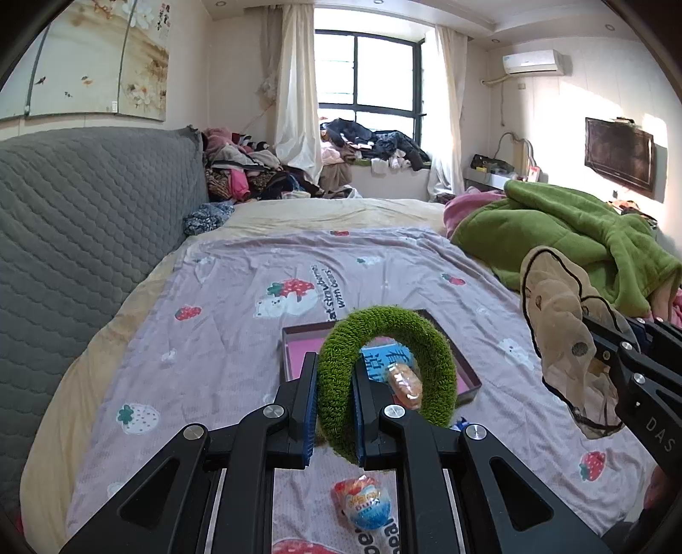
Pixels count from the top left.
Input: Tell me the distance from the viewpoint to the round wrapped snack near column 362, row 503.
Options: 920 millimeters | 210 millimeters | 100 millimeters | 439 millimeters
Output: 210 millimeters
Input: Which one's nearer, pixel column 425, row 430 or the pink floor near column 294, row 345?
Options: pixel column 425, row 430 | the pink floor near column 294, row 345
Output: pixel column 425, row 430
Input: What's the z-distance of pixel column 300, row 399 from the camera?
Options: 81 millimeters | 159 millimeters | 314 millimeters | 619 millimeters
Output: 81 millimeters
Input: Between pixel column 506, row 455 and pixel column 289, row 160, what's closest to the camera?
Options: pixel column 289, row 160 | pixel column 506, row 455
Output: pixel column 506, row 455
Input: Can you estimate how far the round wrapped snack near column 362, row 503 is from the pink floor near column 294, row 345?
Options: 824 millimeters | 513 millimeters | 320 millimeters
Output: 320 millimeters
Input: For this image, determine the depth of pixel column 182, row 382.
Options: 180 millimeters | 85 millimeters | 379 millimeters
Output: 379 millimeters
